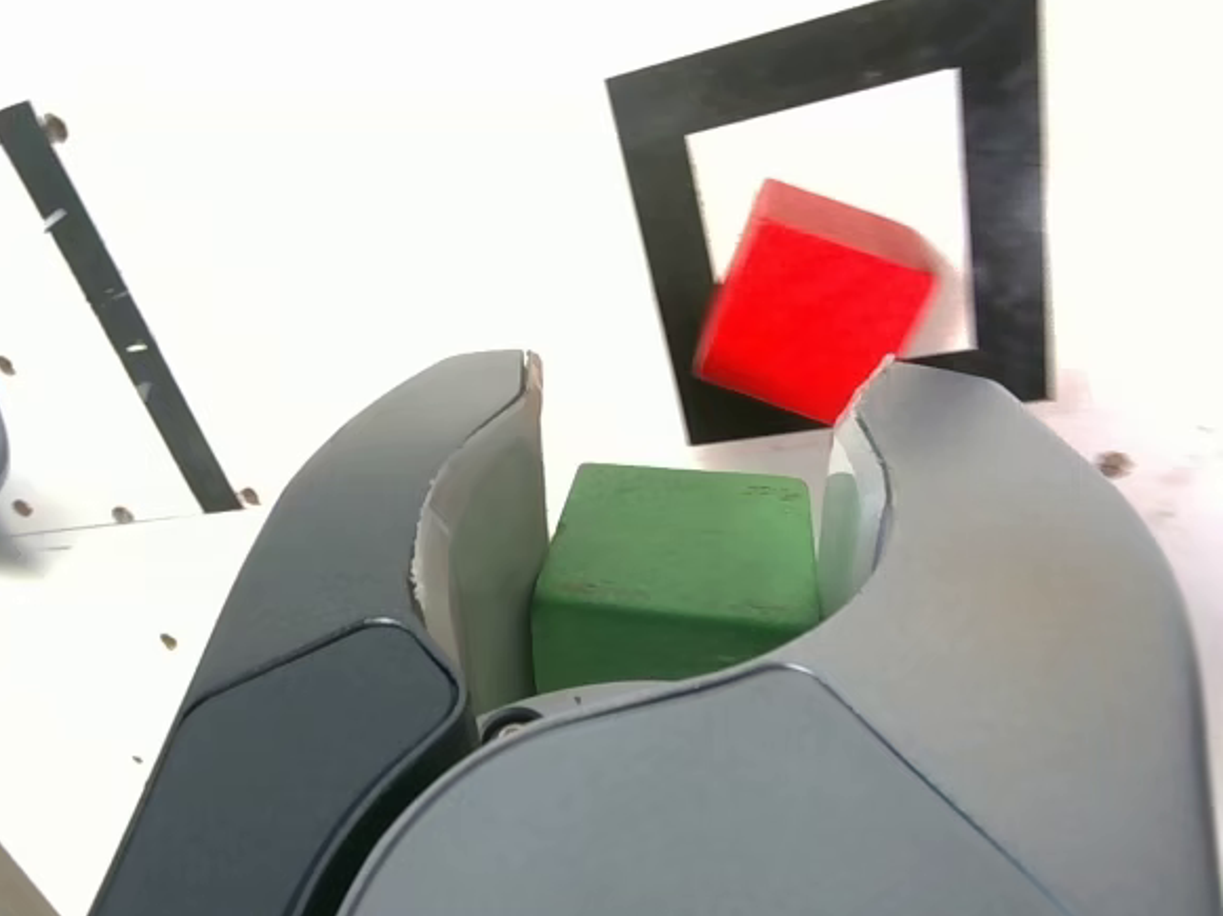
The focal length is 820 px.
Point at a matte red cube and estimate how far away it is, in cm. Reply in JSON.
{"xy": [824, 297], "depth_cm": 17.7}
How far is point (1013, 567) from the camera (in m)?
0.069
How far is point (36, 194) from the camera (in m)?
0.263
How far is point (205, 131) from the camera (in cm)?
23.7
